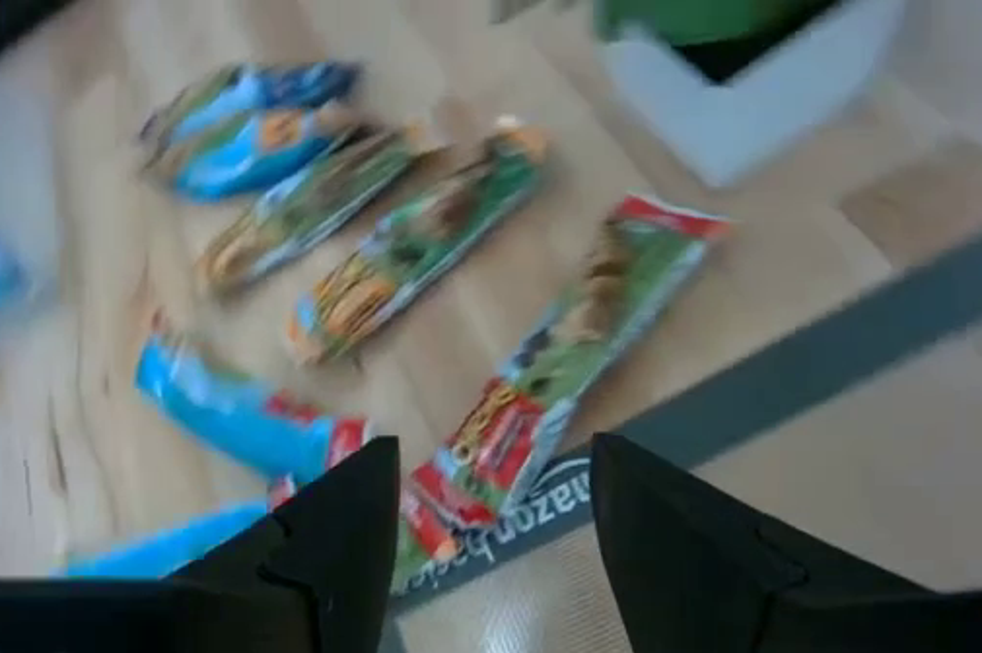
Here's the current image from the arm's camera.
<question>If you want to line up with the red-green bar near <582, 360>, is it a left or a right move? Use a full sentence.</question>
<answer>With the gripper as reference, the red-green bar near <582, 360> sits to the right.</answer>
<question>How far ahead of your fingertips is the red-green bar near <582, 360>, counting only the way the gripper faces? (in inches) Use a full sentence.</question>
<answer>The approach depth from the fingertips to the red-green bar near <582, 360> is about 3.9in.</answer>
